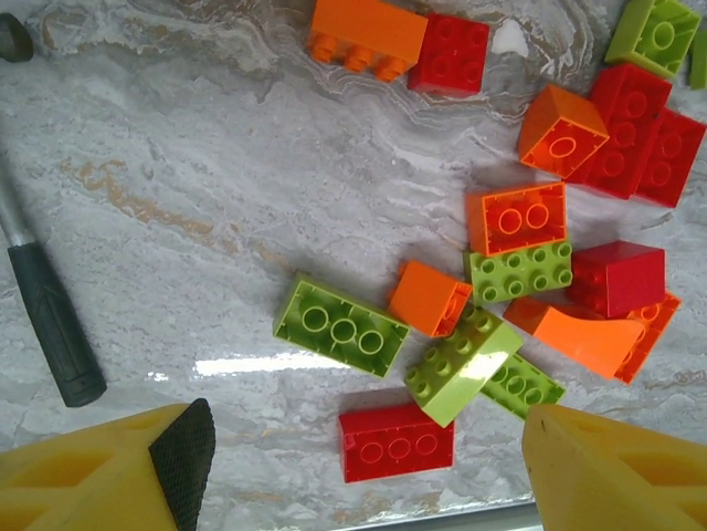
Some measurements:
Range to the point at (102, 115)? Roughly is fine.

19 centimetres.

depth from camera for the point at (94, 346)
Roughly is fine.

22 centimetres.

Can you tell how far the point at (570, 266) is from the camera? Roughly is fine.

25 centimetres.

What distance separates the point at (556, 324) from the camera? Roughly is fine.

23 centimetres.

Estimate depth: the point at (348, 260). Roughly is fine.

23 centimetres.

